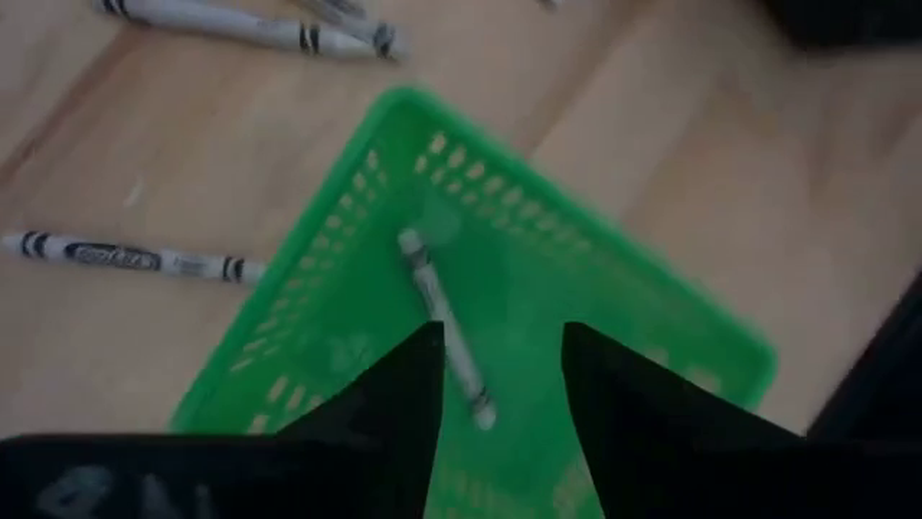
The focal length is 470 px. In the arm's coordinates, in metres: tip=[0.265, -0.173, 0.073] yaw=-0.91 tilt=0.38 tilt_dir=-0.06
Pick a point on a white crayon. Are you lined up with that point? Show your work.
White crayon: at (414, 250)
Going straight down, the gripper lands at: (444, 302)
Gap right in the image ≈ -0.011 m
Gap up in the image ≈ 0.020 m
Image right, in the arm's axes = (cos(yaw), sin(yaw)) = (cos(-0.91), sin(-0.91)) = (0.614, -0.790)
Image up, in the arm's axes = (-sin(yaw), cos(yaw)) = (0.790, 0.614)
Move = gap right × image right + gap up × image up = -0.011 × (0.614, -0.790) + 0.020 × (0.790, 0.614) = (0.009, 0.021) m
Target = tip + move = (0.265, -0.173) + (0.009, 0.021) = (0.274, -0.152) m
Distance to move = √(0.009² + 0.021²) = 0.023 m
Lined up (within 0.02 m)? 0.023 ≥ 0.02, so no
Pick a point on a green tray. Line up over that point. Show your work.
Green tray: at (539, 267)
Going straight down, the gripper lands at: (444, 302)
Gap right in the image ≈ 0.040 m
Gap up in the image ≈ 0.012 m
Image right, in the arm's axes = (cos(yaw), sin(yaw)) = (cos(-0.91), sin(-0.91)) = (0.614, -0.790)
Image up, in the arm's axes = (-sin(yaw), cos(yaw)) = (0.790, 0.614)
Move = gap right × image right + gap up × image up = 0.040 × (0.614, -0.790) + 0.012 × (0.790, 0.614) = (0.034, -0.024) m
Target = tip + move = (0.265, -0.173) + (0.034, -0.024) = (0.299, -0.197) m
Distance to move = √(0.034² + (-0.024)²) = 0.042 m
Lined up already (within 0.02 m)? 0.042 ≥ 0.02, so no
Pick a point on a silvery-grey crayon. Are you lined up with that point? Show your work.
Silvery-grey crayon: at (65, 250)
Going straight down, the gripper lands at: (444, 302)
Gap right in the image ≈ -0.127 m
Gap up in the image ≈ 0.021 m
Image right, in the arm's axes = (cos(yaw), sin(yaw)) = (cos(-0.91), sin(-0.91)) = (0.614, -0.790)
Image up, in the arm's axes = (-sin(yaw), cos(yaw)) = (0.790, 0.614)
Move = gap right × image right + gap up × image up = -0.127 × (0.614, -0.790) + 0.021 × (0.790, 0.614) = (-0.061, 0.113) m
Target = tip + move = (0.265, -0.173) + (-0.061, 0.113) = (0.204, -0.060) m
Distance to move = √((-0.061)² + 0.113²) = 0.128 m
Lined up (within 0.02 m)? 0.128 ≥ 0.02, so no
